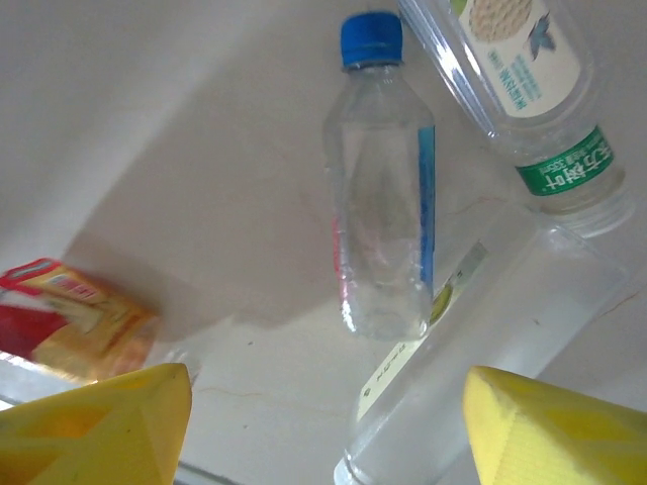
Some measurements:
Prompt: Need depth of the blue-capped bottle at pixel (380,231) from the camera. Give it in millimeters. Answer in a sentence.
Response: From where the picture was taken, the blue-capped bottle at pixel (380,231) is about 198 millimeters away.

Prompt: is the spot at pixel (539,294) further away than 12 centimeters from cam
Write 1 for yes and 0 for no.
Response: 1

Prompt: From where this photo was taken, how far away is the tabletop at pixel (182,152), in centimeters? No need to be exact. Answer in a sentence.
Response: Looking through the camera, the tabletop at pixel (182,152) is about 25 centimeters away.

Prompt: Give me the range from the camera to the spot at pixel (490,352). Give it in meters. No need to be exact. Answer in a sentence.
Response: Measured from the camera, the spot at pixel (490,352) is 0.20 meters away.

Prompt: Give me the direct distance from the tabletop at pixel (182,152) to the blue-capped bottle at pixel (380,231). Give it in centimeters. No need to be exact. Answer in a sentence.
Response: Going straight from the tabletop at pixel (182,152) to the blue-capped bottle at pixel (380,231) covers 14 centimeters.

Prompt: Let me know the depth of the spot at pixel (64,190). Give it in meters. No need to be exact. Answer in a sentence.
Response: The spot at pixel (64,190) appears at a camera distance of 0.27 meters.

